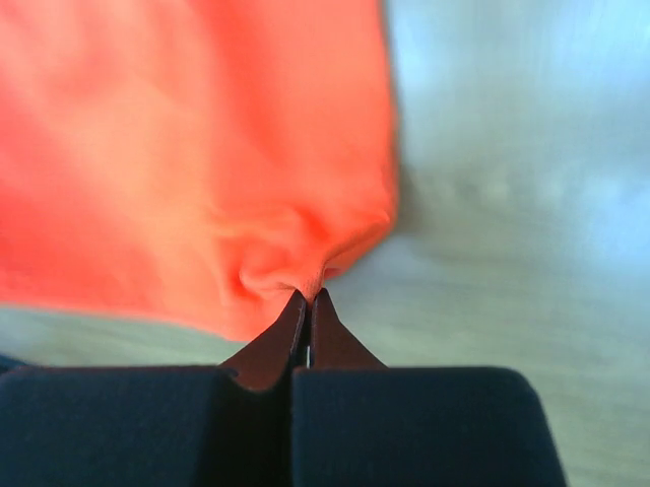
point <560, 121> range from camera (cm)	15.2
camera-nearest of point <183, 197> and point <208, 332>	point <183, 197>
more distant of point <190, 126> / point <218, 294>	point <218, 294>
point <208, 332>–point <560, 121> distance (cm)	22.7
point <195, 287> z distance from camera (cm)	24.4
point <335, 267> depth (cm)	19.3
